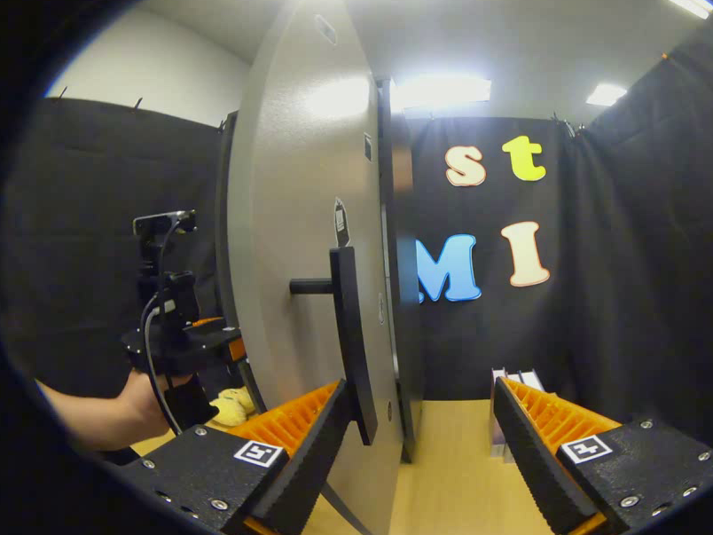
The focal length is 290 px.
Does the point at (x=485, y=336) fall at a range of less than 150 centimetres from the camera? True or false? true
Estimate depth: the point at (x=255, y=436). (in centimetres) 8.8
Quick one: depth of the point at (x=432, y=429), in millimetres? 602
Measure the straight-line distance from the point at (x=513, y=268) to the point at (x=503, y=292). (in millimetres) 114
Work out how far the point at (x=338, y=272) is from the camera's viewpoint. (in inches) 5.1
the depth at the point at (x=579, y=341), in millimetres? 727
